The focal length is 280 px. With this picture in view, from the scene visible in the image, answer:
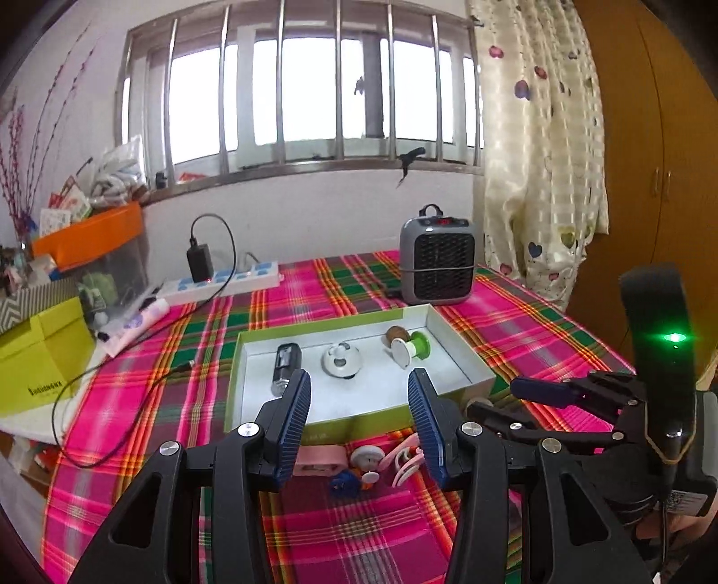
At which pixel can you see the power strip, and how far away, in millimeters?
(221, 277), 476 millimeters

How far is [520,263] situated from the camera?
755 mm

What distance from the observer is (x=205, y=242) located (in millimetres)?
574

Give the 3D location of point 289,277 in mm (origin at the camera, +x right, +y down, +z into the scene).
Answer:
(-136, -55, 525)

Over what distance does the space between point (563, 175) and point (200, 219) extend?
3.300 ft

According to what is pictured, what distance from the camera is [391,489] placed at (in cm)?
17.4

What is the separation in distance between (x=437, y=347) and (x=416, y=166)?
519 mm

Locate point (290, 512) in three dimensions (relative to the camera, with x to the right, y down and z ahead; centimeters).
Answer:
(-5.0, 15.0, 15.6)

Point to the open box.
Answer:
(458, 355)

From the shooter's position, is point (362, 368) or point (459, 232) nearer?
point (362, 368)

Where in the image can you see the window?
(305, 90)

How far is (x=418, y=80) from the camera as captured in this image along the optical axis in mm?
591

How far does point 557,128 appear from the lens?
21.13 inches

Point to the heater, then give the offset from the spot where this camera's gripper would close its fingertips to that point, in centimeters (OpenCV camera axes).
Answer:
(438, 254), offset (10.8, -10.5, 23.3)

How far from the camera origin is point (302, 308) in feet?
1.348

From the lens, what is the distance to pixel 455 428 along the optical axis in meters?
0.076

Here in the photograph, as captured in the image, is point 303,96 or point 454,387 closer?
point 454,387

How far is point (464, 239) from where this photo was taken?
357 millimetres

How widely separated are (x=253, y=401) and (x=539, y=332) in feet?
1.242

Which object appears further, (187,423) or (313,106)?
(313,106)

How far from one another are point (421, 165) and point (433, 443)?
0.712 metres
